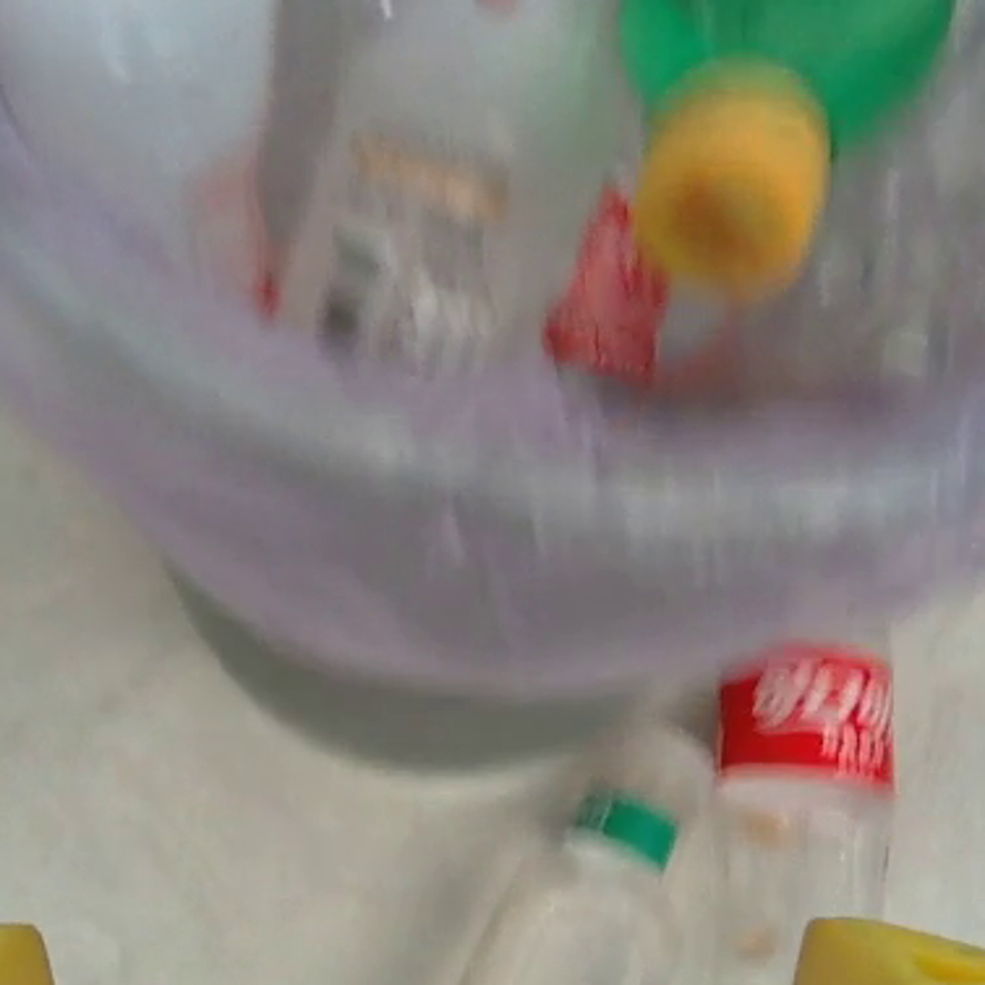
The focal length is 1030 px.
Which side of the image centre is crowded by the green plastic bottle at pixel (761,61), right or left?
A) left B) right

B

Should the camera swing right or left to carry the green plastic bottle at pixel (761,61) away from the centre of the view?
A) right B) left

B

